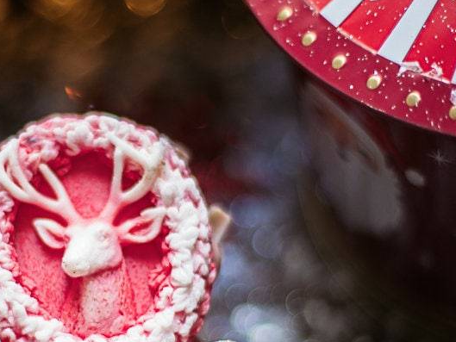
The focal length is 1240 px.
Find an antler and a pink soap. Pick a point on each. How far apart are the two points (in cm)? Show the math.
Antler: at (140, 184), depth ≈ 33.7 cm
Pink soap: at (89, 247), depth ≈ 32.9 cm
Difference across the image ≈ 2.2 cm
Depth difference = 33.7 - 32.9 = 0.8 cm
Distance = √(difference across the image² + depth difference²) = √(2.2² + 0.8²) = 2.3 cm
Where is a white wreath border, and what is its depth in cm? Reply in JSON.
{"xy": [32, 314], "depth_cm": 32.7}
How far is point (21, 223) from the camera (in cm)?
34.2
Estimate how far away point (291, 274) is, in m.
0.438
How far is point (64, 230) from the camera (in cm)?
33.7
